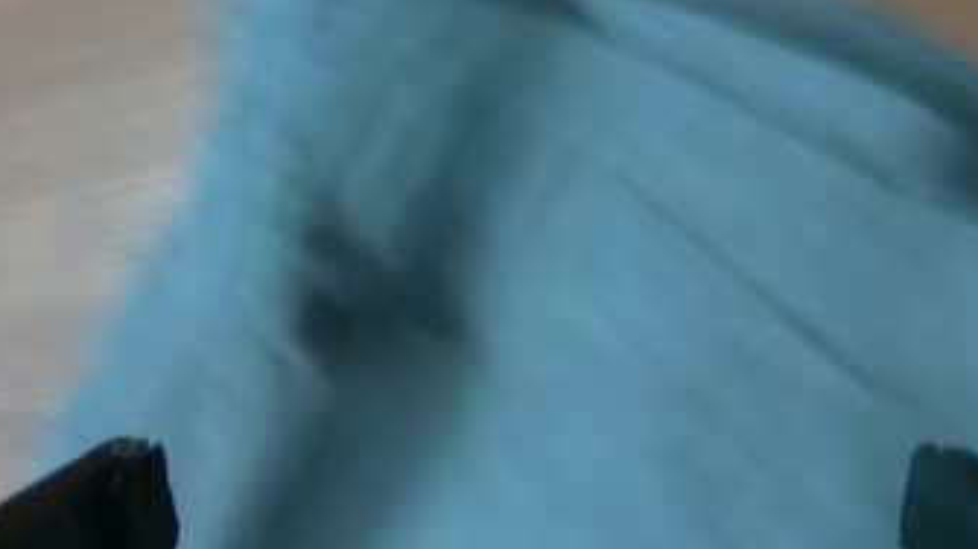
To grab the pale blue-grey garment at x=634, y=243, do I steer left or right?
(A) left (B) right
B
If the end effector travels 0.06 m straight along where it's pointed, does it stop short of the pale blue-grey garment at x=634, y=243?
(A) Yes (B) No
A
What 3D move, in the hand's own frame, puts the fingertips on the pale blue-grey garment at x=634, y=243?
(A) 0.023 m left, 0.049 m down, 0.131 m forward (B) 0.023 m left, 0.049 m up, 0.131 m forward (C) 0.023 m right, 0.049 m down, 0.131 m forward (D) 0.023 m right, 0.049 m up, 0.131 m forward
C
